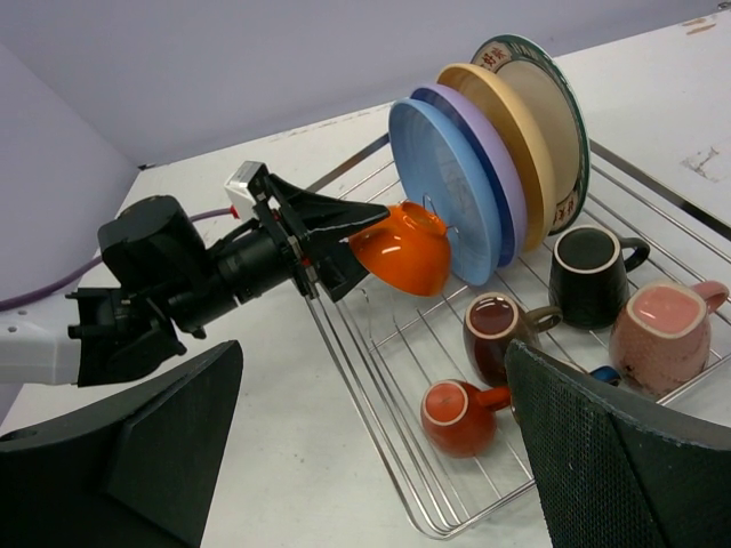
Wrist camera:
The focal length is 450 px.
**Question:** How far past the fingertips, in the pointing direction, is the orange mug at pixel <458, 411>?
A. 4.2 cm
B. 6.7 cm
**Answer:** B

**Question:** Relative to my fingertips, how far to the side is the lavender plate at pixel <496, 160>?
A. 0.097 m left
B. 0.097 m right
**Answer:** B

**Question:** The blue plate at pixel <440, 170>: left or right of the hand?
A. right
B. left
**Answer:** A

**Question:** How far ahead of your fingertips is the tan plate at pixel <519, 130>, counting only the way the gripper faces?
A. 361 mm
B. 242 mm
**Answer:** B

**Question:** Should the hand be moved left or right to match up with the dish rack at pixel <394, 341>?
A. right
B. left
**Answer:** A

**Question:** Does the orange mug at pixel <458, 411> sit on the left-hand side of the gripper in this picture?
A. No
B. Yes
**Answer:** A

